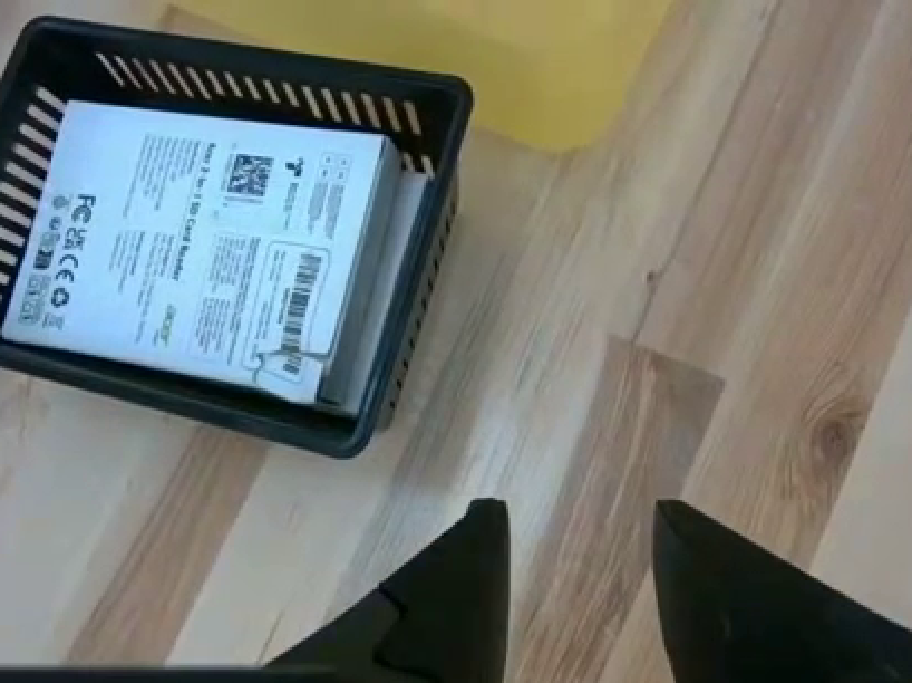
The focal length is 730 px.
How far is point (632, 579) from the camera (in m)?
0.223
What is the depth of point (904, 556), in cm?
21.4
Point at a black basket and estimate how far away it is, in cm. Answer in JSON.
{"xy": [76, 63], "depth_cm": 23.9}
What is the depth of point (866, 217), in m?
0.237
